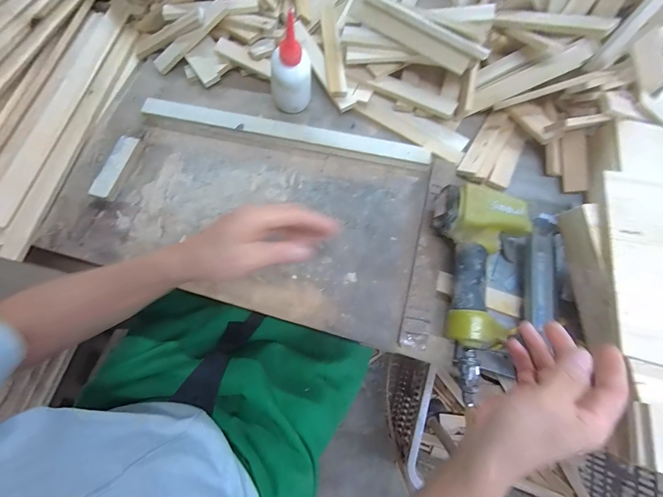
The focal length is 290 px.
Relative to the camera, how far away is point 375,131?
47.7 centimetres

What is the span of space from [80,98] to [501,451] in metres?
0.749

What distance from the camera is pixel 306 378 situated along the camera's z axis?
0.449 meters

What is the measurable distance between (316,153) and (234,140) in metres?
0.133

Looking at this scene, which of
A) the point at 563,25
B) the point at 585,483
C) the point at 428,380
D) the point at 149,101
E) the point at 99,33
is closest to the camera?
the point at 563,25

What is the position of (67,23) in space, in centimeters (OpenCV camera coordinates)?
(-46.0, -39.3, 50.6)

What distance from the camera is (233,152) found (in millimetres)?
460

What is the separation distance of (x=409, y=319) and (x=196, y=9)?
1.917 feet

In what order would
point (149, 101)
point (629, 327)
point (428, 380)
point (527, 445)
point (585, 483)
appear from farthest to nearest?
point (585, 483), point (428, 380), point (149, 101), point (629, 327), point (527, 445)

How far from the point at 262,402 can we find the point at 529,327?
343mm

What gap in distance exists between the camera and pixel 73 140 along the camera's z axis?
473mm

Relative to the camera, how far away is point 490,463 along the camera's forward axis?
9.03 inches

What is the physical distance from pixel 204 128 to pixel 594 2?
589 millimetres

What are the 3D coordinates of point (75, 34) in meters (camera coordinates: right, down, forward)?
(-0.448, -0.375, 0.509)

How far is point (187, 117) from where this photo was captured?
467 mm

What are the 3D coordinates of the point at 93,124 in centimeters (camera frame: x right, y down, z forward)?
(-39.6, -20.8, 48.4)

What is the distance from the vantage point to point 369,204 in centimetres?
43.5

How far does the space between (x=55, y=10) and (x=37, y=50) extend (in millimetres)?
87

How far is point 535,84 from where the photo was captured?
0.428m

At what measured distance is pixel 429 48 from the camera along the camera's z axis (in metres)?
0.440

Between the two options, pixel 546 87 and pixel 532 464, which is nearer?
pixel 532 464

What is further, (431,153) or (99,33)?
(99,33)

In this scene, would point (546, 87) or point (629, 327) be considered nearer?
point (629, 327)
